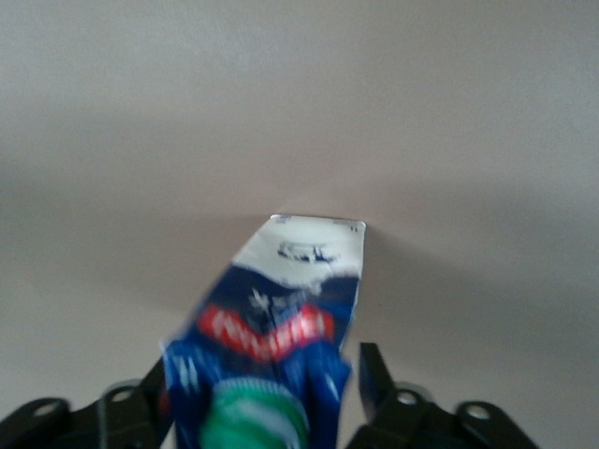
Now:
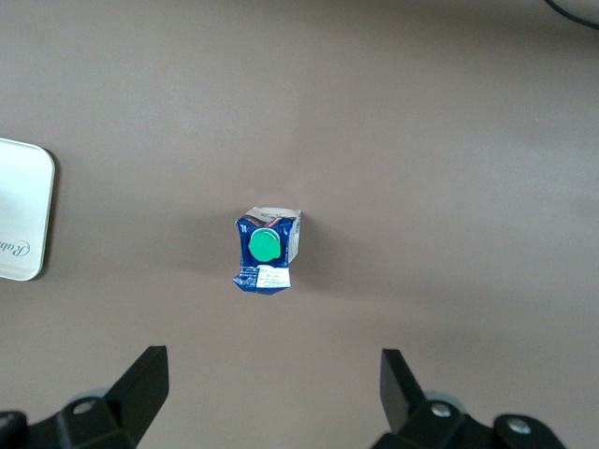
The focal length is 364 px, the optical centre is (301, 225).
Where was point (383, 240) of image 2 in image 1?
[533, 287]
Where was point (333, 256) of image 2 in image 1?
[426, 309]
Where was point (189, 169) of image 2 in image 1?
[150, 139]
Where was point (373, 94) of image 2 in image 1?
out of view
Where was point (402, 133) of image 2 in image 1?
out of view
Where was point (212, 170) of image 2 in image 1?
[193, 141]
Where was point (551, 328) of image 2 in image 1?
out of view
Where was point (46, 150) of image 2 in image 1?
out of view
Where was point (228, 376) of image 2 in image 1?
out of view
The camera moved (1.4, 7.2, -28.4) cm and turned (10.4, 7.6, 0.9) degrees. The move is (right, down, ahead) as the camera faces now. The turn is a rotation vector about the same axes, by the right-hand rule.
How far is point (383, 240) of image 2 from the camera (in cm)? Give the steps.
Match in image 1: (533, 287)
Lens distortion: small
With the camera's turn undone = (533, 287) rotated by (-10.4, -7.6, -0.9) degrees = (480, 347)
Shift in y = 347 − 240 = 107 px
Pixels from centre = 347 − 225 = 122 px
Depth = (focal length × move down − pixels from centre × move ahead) / shift = (364 × 7.2 − 122 × (-28.4)) / 107 = (2620.8 − (-3464.8)) / 107 = 6085.6 / 107 = 56.9 cm
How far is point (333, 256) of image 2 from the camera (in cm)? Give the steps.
Match in image 1: (426, 309)
Lens distortion: small
With the camera's turn undone = (426, 309) rotated by (-10.4, -7.6, -0.9) degrees = (382, 376)
Shift in y = 376 − 256 = 120 px
Pixels from centre = 376 − 225 = 151 px
Depth = (focal length × move down − pixels from centre × move ahead) / shift = (364 × 7.2 − 151 × (-28.4)) / 120 = (2620.8 − (-4288.4)) / 120 = 6909.2 / 120 = 57.6 cm
